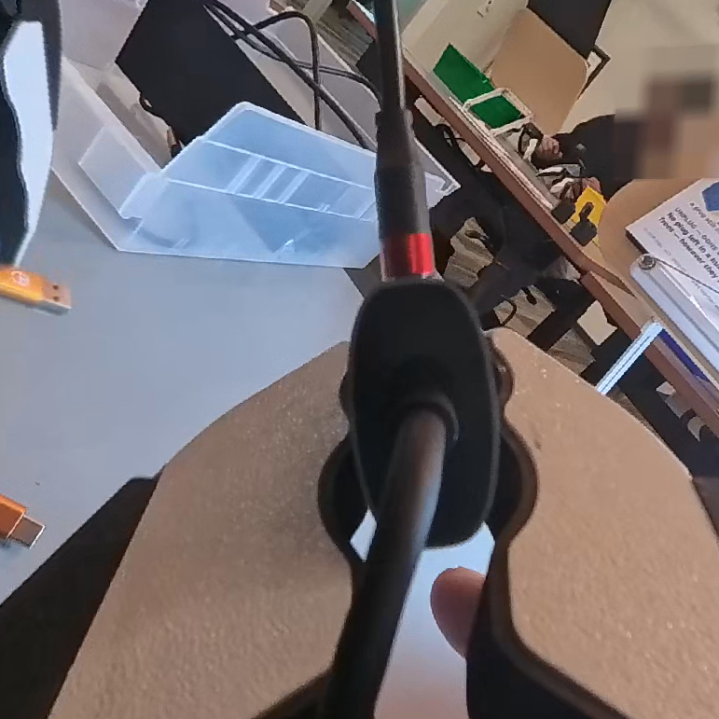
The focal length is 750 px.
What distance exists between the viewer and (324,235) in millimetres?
518

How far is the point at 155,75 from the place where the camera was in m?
0.532

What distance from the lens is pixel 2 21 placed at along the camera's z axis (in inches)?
11.05

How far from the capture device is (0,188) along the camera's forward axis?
0.301 metres

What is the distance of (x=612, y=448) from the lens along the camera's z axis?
9.7 centimetres

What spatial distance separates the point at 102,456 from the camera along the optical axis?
0.280 m
